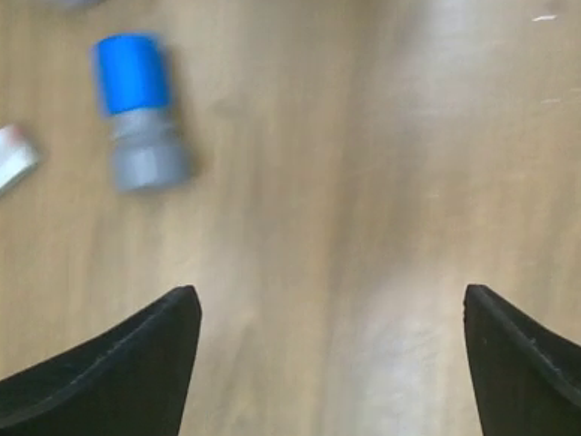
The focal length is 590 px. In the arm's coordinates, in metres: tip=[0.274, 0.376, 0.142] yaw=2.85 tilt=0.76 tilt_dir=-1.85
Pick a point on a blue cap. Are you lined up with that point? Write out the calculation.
Blue cap: at (131, 65)
Spot straight below the gripper: (341, 235)
Offset right in the image ≈ -0.085 m
Offset up in the image ≈ 0.075 m
Image right, in the arm's axes = (cos(yaw), sin(yaw)) = (cos(2.85), sin(2.85)) = (-0.958, 0.287)
Image up, in the arm's axes = (-sin(yaw), cos(yaw)) = (-0.287, -0.958)
Move = offset right × image right + offset up × image up = -0.085 × (-0.958, 0.287) + 0.075 × (-0.287, -0.958) = (0.060, -0.096) m
Target = tip + move = (0.274, 0.376) + (0.060, -0.096) = (0.334, 0.280) m
Distance to move = √(0.060² + (-0.096)²) = 0.113 m
Lined up (within 0.02 m)? 0.113 ≥ 0.02, so no
